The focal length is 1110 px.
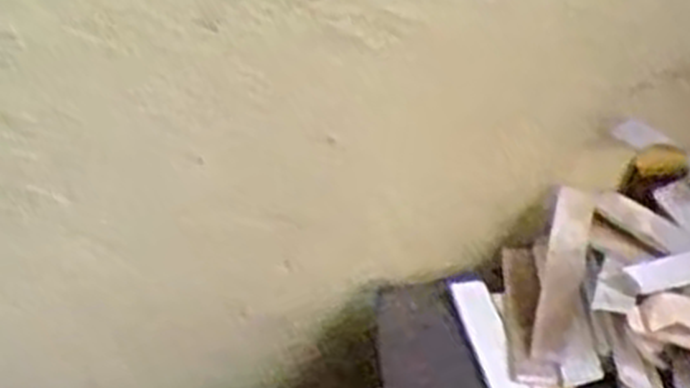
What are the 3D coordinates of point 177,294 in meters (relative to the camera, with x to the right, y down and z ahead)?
(-0.099, 0.059, 0.657)

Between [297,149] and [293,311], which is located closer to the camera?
[297,149]

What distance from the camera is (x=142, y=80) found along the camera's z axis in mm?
567

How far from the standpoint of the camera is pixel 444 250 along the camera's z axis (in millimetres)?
640

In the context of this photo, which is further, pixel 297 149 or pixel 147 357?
pixel 147 357

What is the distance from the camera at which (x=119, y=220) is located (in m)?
0.629

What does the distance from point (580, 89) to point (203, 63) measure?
0.195m

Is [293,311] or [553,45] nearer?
[553,45]

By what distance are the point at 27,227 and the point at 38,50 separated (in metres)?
0.113

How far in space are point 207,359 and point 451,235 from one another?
16.9 cm

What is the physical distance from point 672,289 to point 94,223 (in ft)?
1.034

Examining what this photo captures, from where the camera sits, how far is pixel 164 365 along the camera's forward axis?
67.5cm

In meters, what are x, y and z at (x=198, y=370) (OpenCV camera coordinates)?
(-0.089, 0.108, 0.676)

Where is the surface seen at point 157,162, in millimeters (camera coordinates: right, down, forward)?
(-101, -17, 606)

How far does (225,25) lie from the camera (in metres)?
0.549

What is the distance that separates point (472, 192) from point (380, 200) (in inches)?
2.03

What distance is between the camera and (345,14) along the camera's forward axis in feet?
1.793

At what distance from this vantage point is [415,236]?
633mm

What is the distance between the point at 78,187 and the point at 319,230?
0.440 feet

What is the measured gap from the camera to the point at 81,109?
578 millimetres

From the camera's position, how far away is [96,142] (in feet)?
1.954
